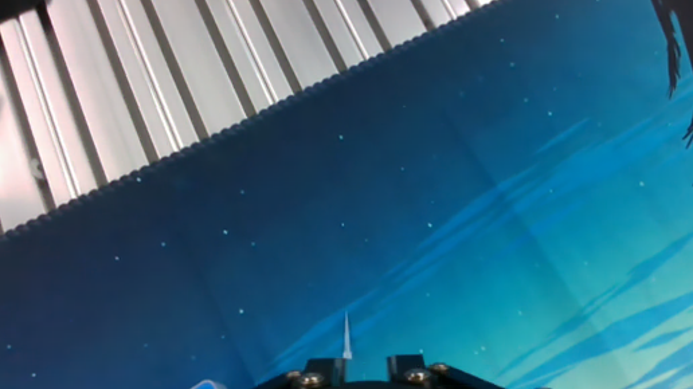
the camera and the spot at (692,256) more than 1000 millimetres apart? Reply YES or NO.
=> NO
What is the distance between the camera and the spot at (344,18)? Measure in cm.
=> About 50 centimetres.
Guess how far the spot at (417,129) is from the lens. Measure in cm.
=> 47 centimetres from the camera.
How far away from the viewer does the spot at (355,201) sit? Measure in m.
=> Its depth is about 0.45 metres.
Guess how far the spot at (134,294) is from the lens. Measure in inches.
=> Approximately 17 inches.
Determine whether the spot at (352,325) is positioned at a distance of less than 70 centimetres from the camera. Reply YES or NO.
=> YES
